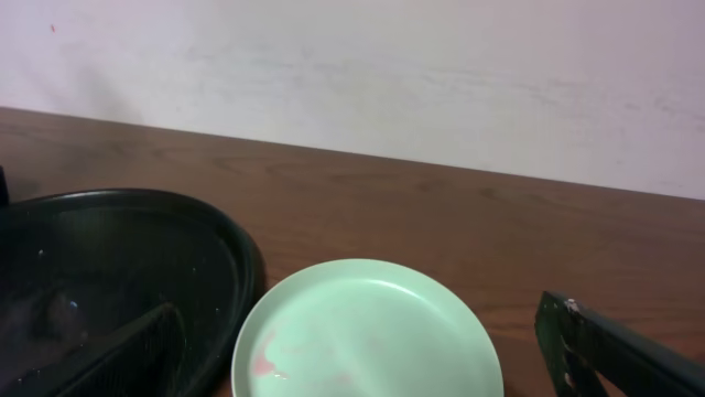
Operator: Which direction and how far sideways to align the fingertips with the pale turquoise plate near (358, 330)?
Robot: right: 7 millimeters
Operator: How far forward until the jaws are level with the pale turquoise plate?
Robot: 148 millimeters
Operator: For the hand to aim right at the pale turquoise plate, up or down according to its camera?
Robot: down
